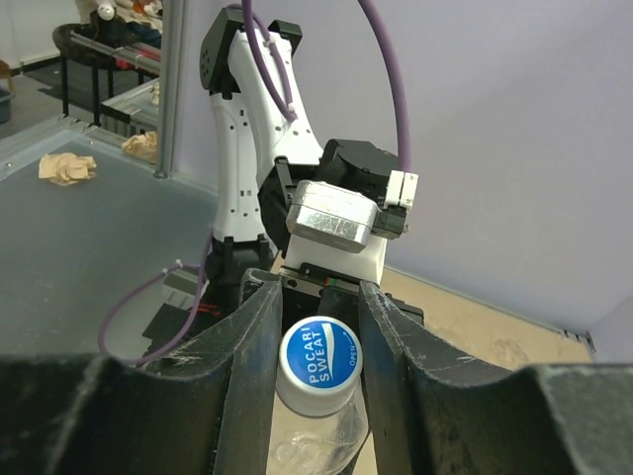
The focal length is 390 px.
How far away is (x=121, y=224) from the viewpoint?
27.38 inches

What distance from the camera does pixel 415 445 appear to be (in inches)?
2.58

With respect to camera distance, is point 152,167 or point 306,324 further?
point 152,167

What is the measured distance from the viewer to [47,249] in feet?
1.994

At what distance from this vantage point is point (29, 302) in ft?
1.758

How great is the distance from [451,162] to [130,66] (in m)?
1.303

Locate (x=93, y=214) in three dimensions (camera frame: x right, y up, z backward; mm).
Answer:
(-415, 53, -693)

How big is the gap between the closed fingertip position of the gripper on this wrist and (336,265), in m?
0.082

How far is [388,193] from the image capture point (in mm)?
201

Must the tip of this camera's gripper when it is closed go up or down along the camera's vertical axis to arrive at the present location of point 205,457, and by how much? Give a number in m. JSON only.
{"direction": "down", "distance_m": 0.018}

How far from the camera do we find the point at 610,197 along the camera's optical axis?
2.357ft

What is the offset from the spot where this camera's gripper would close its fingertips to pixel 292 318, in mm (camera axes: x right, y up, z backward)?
(-19, -29, -95)

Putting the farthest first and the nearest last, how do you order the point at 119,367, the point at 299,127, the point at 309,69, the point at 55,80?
the point at 55,80
the point at 309,69
the point at 299,127
the point at 119,367

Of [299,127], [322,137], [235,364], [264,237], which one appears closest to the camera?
[235,364]

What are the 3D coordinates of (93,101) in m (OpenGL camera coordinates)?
(-1.009, 0.621, -1.682)

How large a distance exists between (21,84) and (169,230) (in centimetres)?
236.6

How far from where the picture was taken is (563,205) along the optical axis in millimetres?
745

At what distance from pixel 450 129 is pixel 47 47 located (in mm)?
2868

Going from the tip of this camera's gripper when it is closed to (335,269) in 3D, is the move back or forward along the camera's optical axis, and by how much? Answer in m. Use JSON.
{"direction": "forward", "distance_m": 0.084}

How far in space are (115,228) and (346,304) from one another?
60.1 cm

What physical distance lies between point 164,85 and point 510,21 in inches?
23.92

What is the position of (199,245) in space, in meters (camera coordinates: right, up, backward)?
(-0.230, -0.004, -0.715)

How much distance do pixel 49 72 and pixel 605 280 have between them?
10.260ft

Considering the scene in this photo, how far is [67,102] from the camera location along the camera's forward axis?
1746 millimetres

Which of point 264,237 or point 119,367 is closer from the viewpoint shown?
point 119,367

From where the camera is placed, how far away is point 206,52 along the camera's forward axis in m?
0.476

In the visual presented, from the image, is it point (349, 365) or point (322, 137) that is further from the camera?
point (322, 137)
